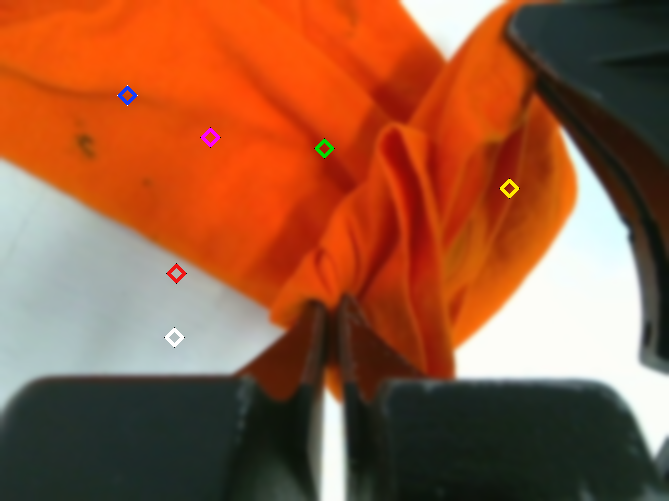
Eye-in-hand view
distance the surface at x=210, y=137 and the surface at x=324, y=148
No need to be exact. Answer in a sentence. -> The distance from the surface at x=210, y=137 to the surface at x=324, y=148 is 0.05 m.
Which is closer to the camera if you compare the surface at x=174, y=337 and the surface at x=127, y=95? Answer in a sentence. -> Between the surface at x=174, y=337 and the surface at x=127, y=95, the one more in the foreground is the surface at x=127, y=95.
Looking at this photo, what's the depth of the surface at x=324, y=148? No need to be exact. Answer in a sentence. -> The estimated depth of the surface at x=324, y=148 from the camera is 0.19 m.
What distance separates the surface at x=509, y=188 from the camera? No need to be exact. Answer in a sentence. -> From the lens, the surface at x=509, y=188 is about 0.17 m away.
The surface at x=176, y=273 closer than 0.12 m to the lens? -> Nope.
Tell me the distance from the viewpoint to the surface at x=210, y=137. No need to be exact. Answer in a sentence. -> The depth of the surface at x=210, y=137 is 0.18 m.
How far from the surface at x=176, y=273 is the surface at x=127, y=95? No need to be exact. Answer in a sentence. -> From the surface at x=127, y=95 to the surface at x=176, y=273 it is 0.08 m.
